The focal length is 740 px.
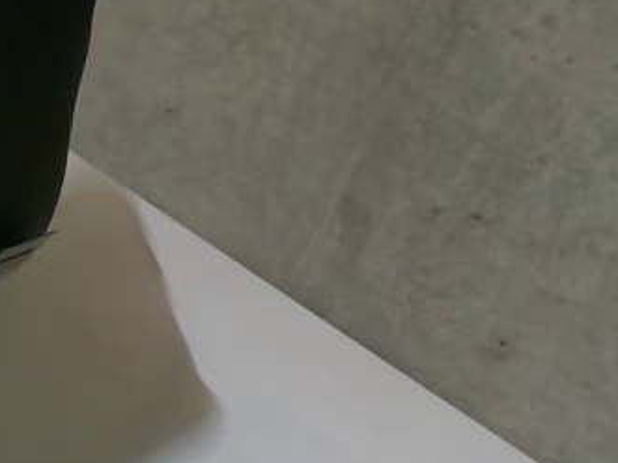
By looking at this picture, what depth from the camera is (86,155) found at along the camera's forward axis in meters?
0.862

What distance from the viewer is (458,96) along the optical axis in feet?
2.171

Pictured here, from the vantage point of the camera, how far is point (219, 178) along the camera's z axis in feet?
2.582

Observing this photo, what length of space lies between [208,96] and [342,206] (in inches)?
7.46

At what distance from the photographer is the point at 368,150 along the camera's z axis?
70.8 centimetres

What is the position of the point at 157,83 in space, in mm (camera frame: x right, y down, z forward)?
(-160, -161, 809)

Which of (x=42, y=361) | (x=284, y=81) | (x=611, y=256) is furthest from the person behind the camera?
(x=284, y=81)

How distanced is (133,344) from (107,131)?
0.357 m

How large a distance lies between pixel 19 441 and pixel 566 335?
44.0 centimetres

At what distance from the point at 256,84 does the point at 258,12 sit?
7.3 cm

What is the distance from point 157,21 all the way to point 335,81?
0.220 metres

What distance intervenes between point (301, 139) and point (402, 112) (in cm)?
11.0

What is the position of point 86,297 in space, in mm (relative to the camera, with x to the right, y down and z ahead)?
(-167, 49, 591)

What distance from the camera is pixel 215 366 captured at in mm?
581

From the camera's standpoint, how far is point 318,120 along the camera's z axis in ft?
2.391

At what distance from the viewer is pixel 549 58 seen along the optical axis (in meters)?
0.620

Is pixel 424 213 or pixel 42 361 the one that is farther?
pixel 424 213

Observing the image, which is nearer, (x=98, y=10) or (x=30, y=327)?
(x=30, y=327)

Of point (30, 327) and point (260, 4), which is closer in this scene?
point (30, 327)

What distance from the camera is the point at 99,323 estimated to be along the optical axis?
0.566 metres

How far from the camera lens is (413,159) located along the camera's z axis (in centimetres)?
68.8

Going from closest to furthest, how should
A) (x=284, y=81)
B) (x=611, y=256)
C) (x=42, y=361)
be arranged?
(x=42, y=361) < (x=611, y=256) < (x=284, y=81)

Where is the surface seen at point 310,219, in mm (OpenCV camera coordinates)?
(4, -13, 744)
